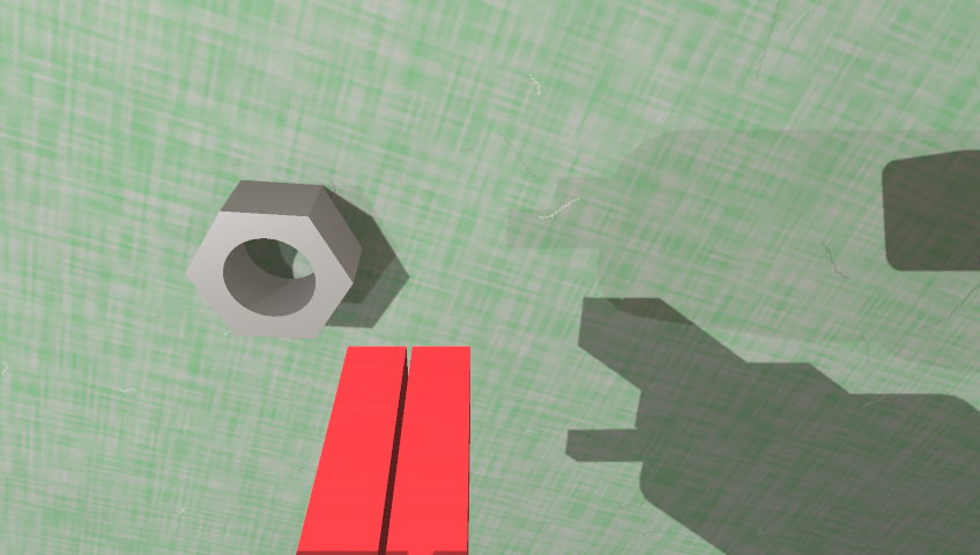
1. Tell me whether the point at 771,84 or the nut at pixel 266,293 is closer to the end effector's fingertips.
Pretty sure it's the nut at pixel 266,293.
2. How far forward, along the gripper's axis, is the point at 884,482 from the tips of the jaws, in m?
Roughly 0.067m ahead of the tips.
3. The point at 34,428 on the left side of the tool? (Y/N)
Y
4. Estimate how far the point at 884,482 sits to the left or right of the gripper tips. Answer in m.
Approximately 0.137m to the right.
